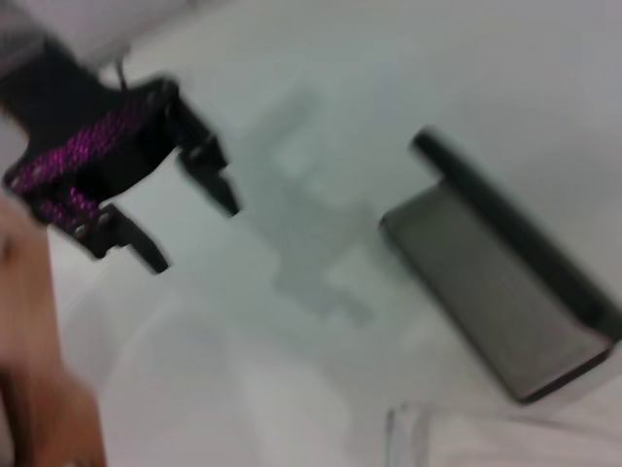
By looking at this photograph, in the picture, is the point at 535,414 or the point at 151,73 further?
the point at 151,73

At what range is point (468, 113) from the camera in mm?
478

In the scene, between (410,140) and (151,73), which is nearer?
(410,140)

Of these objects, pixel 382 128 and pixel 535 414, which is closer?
pixel 535 414

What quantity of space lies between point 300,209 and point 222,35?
0.27 m

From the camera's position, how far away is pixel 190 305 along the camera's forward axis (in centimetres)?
45.6

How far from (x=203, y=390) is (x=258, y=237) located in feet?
0.41

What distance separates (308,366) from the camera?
1.313ft

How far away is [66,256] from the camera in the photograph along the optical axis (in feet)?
1.72

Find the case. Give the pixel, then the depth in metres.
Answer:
(505, 303), 0.382 metres

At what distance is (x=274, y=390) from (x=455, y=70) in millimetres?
308

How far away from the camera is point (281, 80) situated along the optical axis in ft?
1.88

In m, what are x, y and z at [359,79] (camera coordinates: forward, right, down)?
(0.540, 0.038, -0.143)

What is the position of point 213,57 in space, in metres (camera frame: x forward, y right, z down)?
(0.626, -0.110, -0.188)

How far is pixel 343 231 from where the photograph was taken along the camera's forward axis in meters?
0.45

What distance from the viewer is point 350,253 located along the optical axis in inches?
17.30

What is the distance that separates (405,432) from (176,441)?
0.506 ft

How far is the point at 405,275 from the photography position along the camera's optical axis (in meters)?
0.42
